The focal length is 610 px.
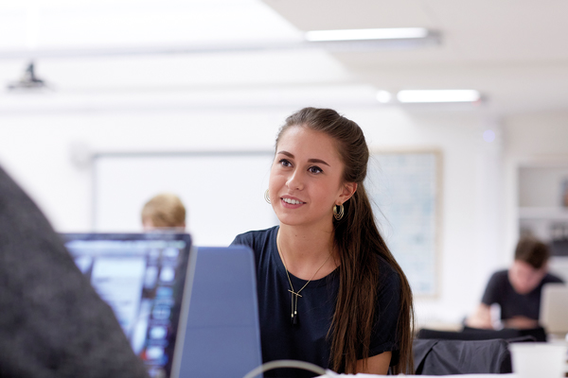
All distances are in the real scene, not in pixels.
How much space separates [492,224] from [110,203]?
412 cm

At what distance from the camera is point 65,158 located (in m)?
7.06

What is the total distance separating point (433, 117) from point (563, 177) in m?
1.40

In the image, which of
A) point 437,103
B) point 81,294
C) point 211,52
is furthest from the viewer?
point 437,103

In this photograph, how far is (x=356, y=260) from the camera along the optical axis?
5.55 ft

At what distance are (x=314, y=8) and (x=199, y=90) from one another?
332 cm

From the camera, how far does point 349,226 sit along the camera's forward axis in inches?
72.6

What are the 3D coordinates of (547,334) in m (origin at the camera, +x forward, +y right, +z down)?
(3.89, 1.69, 0.93)

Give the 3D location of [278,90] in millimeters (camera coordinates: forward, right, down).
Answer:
(6133, -53, -999)

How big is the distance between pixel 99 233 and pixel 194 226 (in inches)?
233

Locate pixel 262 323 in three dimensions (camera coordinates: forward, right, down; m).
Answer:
(1.57, -0.05, 0.35)

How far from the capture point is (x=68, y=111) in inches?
270

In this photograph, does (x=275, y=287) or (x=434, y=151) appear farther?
(x=434, y=151)

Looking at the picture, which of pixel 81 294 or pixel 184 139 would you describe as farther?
pixel 184 139

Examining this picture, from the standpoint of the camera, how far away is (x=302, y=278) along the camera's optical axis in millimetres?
1662

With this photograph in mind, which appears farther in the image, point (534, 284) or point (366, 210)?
point (534, 284)

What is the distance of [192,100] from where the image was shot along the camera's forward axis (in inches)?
253

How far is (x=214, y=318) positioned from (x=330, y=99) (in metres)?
5.07

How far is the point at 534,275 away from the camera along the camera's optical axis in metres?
4.43

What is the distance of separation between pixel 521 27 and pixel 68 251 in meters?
3.57

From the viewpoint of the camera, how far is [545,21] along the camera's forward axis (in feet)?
10.9

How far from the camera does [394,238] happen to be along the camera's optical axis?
6.16m

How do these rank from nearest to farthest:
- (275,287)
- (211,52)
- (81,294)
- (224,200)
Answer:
(81,294)
(275,287)
(211,52)
(224,200)
